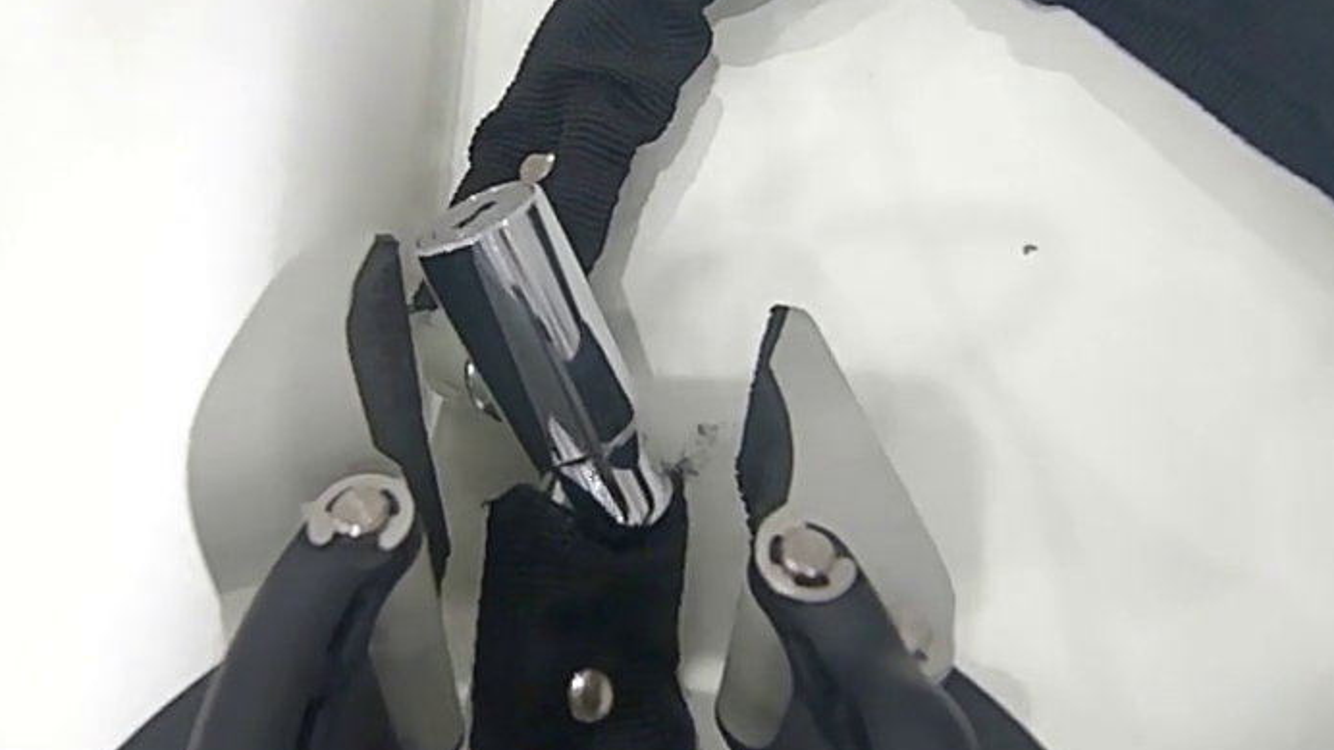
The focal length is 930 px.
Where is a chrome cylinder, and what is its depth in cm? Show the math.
Location: (531, 361)
Endpoints: (477, 194), (597, 511)
Apparent span = sqrt((597 - 477)^2 + (511 - 194)^2) = 339 px
Actual span: about 4.5 cm
Depth = focal length * actual span / apparent span = 930 * 4.5 / 339 = 12.3 cm
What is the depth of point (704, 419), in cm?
14.7
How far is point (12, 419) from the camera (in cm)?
12.8
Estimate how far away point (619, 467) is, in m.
0.117
